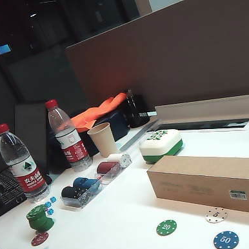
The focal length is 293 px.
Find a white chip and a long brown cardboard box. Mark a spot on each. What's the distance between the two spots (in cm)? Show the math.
White chip: at (217, 214), depth ≈ 50.8 cm
Long brown cardboard box: at (230, 184), depth ≈ 48.2 cm
Difference across the image ≈ 5.7 cm
Depth difference = 50.8 - 48.2 = 2.6 cm
Distance = √(difference across the image² + depth difference²) = √(5.7² + 2.6²) = 6.3 cm
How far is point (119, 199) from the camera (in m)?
0.671
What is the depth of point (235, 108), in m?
0.855
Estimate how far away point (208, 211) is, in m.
0.525
